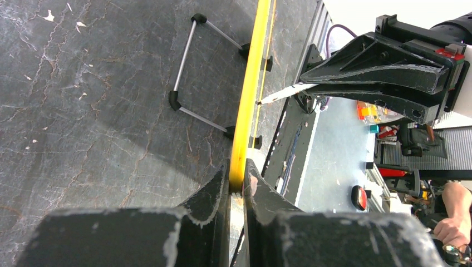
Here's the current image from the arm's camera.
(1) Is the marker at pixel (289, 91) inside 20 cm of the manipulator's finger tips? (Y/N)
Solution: Y.
